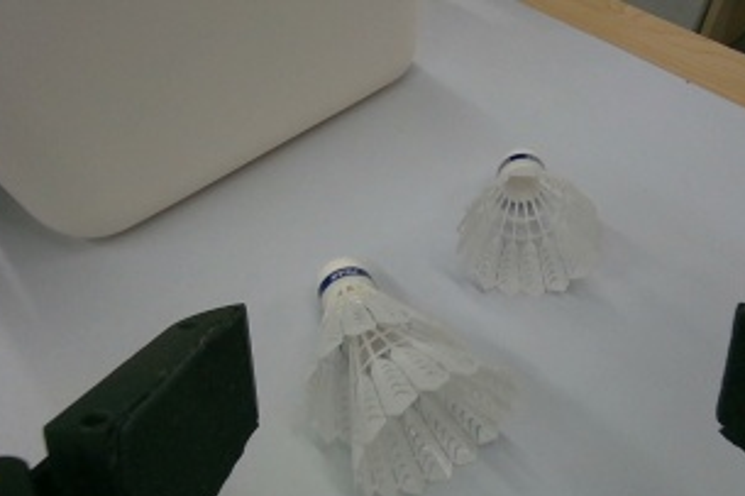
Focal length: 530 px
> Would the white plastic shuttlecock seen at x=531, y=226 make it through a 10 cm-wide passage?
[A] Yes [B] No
A
